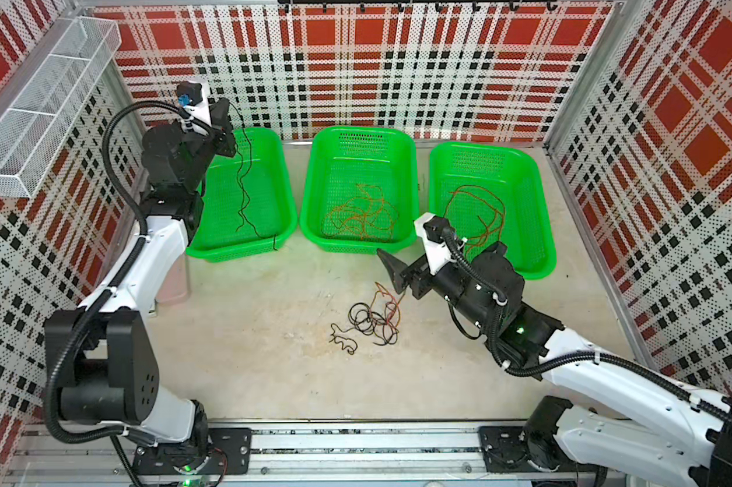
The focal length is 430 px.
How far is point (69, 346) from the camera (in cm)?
42.9
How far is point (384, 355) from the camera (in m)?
0.857
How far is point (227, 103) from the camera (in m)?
0.780
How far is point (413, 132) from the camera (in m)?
1.270
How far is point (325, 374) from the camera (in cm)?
83.6
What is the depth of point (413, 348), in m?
0.870
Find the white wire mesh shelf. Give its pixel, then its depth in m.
(53, 95), 0.798 m
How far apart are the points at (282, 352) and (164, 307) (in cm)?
27.8
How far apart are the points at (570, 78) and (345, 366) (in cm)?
90.5
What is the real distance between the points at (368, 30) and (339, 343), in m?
0.706
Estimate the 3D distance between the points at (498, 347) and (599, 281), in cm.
57.4
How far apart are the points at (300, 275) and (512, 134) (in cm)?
74.9
